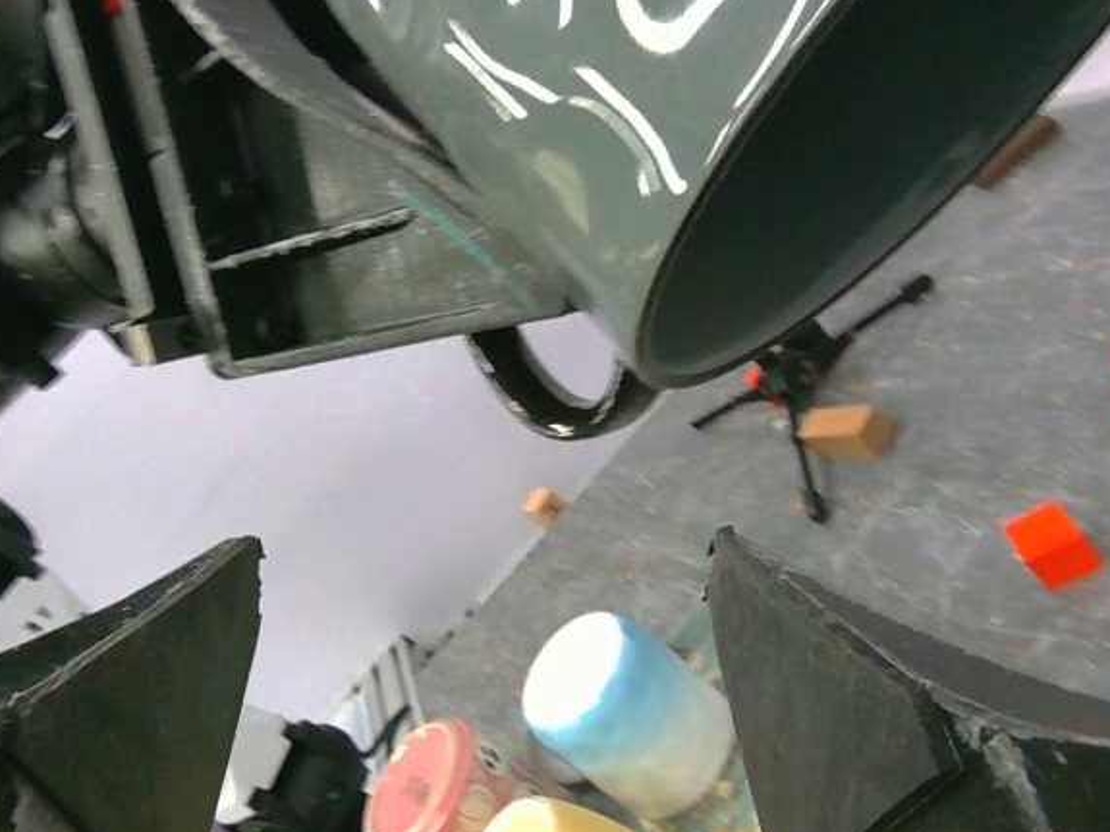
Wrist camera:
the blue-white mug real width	80mm.
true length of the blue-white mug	115mm.
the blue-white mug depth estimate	425mm.
